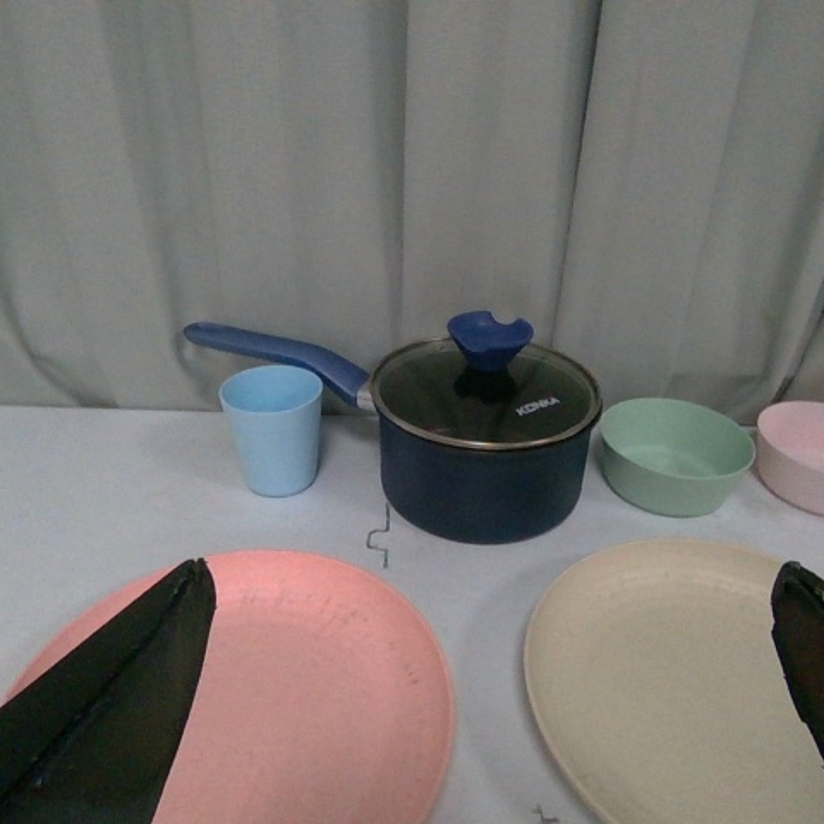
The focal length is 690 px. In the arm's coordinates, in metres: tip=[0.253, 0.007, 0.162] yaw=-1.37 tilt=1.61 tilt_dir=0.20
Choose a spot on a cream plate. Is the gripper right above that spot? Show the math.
Cream plate: pixel (665, 678)
Going straight down, the gripper lands: below the picture
Offset right in the picture ≈ 0.141 m
Offset up in the picture ≈ 0.199 m
Picture right, in the arm's axes = (cos(yaw), sin(yaw)) = (cos(-1.37), sin(-1.37)) = (0.199, -0.980)
Picture up, in the arm's axes = (-sin(yaw), cos(yaw)) = (0.980, 0.199)
Move = offset right · picture right + offset up · picture up = 0.141 · (0.199, -0.980) + 0.199 · (0.980, 0.199) = (0.223, -0.099) m
New position = tip + move = (0.253, 0.007) + (0.223, -0.099) = (0.476, -0.092) m
Distance to move = √(0.223² + (-0.099)²) = 0.244 m
Lined up (within 0.02 m)? 0.244 ≥ 0.02, so no
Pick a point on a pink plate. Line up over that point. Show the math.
Pink plate: pixel (308, 696)
Going straight down, the gripper lands: below the picture
Offset right in the picture ≈ -0.061 m
Offset up in the picture ≈ 0.190 m
Picture right, in the arm's axes = (cos(yaw), sin(yaw)) = (cos(-1.37), sin(-1.37)) = (0.199, -0.980)
Picture up, in the arm's axes = (-sin(yaw), cos(yaw)) = (0.980, 0.199)
Move = offset right · picture right + offset up · picture up = -0.061 · (0.199, -0.980) + 0.190 · (0.980, 0.199) = (0.174, 0.098) m
New position = tip + move = (0.253, 0.007) + (0.174, 0.098) = (0.427, 0.105) m
Distance to move = √(0.174² + 0.098²) = 0.200 m
Lined up before the move (within 0.02 m)? 0.200 ≥ 0.02, so no
